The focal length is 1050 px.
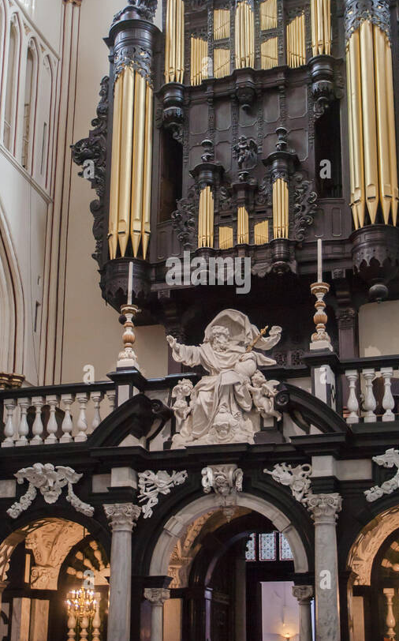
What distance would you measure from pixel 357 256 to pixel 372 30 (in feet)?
12.0

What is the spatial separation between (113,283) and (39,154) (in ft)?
14.2

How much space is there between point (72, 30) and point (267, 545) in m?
10.6

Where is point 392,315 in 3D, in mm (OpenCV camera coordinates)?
(2943, -79, 15961)

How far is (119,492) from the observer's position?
12045 mm

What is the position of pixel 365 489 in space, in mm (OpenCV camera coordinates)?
(1809, 1843, 11420)

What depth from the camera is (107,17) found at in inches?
789

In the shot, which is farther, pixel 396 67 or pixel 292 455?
pixel 396 67

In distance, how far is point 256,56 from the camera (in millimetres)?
16450

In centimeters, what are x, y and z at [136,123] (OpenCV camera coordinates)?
(-100, -310, 1649)

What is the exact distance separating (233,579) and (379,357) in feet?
14.8

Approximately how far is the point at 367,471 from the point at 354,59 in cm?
684

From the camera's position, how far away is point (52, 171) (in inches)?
748

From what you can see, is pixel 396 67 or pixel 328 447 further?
pixel 396 67

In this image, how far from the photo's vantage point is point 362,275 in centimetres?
1455

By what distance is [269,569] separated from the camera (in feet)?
48.2

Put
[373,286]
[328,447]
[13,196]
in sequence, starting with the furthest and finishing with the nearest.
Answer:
[13,196] > [373,286] > [328,447]

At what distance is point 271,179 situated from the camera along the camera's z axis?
1538 cm

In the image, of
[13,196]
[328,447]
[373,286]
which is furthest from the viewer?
[13,196]

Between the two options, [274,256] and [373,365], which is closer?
[373,365]

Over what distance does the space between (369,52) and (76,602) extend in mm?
8794

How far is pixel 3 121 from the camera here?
17.5 meters

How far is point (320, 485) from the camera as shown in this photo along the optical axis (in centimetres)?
1135
